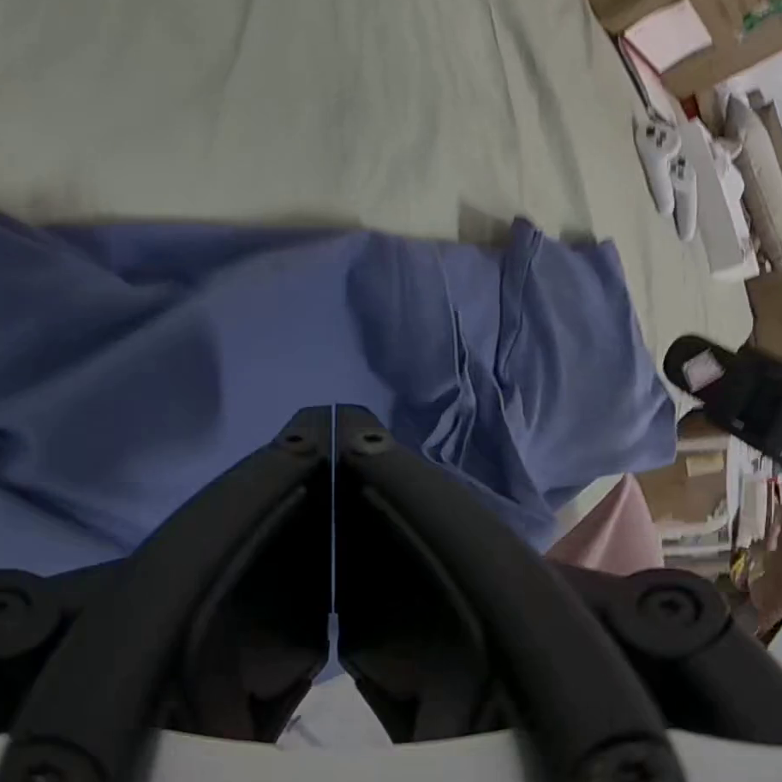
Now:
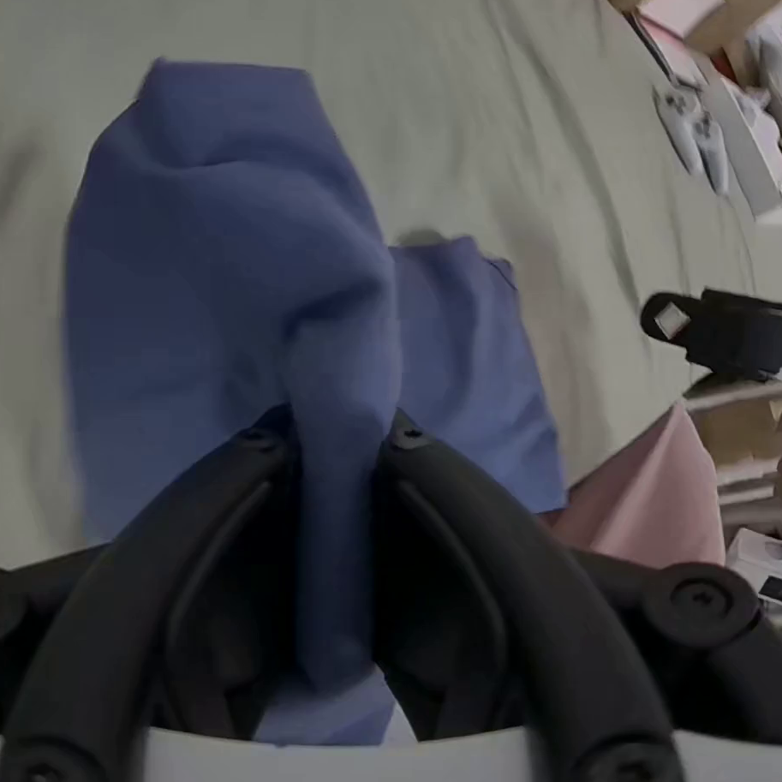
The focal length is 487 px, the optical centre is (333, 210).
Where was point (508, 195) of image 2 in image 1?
[483, 198]
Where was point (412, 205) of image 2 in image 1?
[368, 183]
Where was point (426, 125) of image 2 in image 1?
[395, 89]
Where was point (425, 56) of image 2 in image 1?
[404, 9]
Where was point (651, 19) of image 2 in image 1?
[635, 46]
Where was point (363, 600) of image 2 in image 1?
on the gripper
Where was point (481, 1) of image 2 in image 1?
out of view
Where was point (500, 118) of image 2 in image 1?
[482, 104]
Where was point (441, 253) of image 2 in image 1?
[397, 260]
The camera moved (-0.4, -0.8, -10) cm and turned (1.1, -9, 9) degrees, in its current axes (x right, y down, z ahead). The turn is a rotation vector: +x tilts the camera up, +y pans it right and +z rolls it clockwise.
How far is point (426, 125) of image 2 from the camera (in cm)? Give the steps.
Match in image 1: (395, 89)
Lens distortion: small
Corrected for the turn = (395, 89) rotated by (-1.1, 9, -9) degrees = (454, 81)
Shift in y = 81 − 125 = -44 px
Pixels from centre = 81 − 210 = -129 px
Depth = (focal length × move down − pixels from centre × move ahead) / shift = (487 × (-0.8) − (-129) × (-10)) / (-44) = (-389.6 − 1290) / (-44) = -1679.6 / (-44) = 38.2 cm
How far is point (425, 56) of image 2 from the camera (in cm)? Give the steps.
Match in image 1: (404, 9)
Lens distortion: too large to triangulate
Depth ≈ 42.2 cm
